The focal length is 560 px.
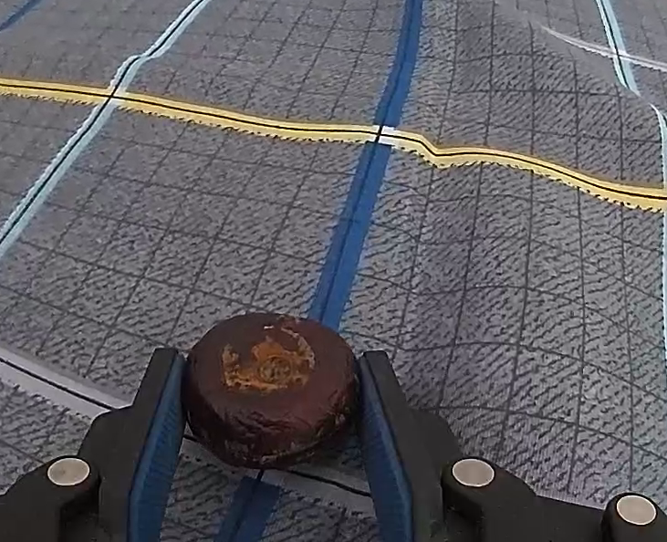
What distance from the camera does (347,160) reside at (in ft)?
0.576

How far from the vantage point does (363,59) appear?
210mm

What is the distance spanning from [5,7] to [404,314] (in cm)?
27.8

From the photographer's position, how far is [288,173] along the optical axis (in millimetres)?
172

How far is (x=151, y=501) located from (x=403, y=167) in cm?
12.6

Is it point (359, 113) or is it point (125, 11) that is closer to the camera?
point (359, 113)

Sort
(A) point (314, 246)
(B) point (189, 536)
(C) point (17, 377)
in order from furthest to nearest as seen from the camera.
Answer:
(A) point (314, 246)
(C) point (17, 377)
(B) point (189, 536)

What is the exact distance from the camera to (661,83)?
0.700 feet

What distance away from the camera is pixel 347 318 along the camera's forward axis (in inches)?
5.58

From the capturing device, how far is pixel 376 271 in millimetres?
150

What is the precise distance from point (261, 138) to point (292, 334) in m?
0.089

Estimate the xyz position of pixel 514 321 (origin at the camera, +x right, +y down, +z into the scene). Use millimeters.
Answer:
(46, 13, 139)

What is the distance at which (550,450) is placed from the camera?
0.390ft

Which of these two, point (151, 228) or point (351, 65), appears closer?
point (151, 228)

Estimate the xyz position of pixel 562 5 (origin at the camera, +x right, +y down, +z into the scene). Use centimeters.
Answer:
(12.3, -13.3, 25.1)

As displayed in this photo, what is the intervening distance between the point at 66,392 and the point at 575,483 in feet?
0.404

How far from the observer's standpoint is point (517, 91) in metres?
0.191

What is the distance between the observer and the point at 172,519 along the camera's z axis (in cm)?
11.0

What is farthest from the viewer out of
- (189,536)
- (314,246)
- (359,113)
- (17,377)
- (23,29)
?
(23,29)

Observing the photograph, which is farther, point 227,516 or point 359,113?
point 359,113

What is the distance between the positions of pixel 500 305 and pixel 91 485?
0.107 meters

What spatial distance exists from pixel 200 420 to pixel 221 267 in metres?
0.054

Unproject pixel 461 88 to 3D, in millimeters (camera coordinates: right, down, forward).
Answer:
(48, -65, 195)
